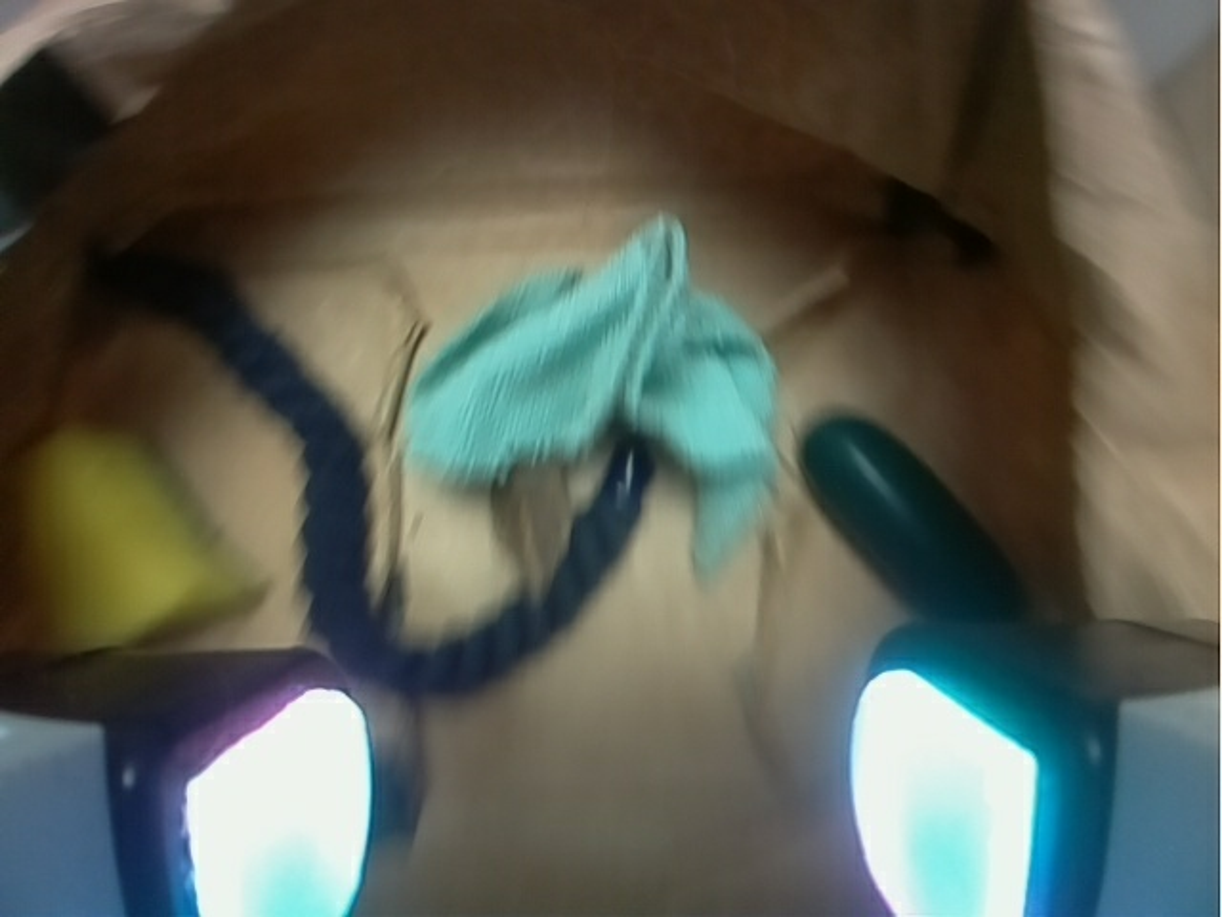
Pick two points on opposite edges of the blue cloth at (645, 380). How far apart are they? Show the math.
Actual size ≈ 8.3 cm
Endpoints: (476, 320), (774, 426)
Size in the image = √((774 − 476)² + (426 − 320)²) = 316 px
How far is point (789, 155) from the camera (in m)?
0.183
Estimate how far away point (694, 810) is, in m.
0.167
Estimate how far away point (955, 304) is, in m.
0.178
